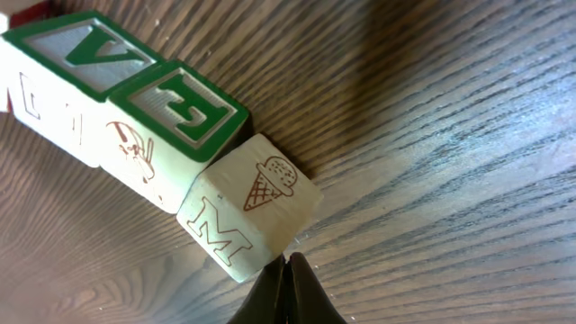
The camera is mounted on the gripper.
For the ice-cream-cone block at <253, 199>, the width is 3.8 cm.
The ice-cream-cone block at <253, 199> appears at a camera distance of 8.4 cm.
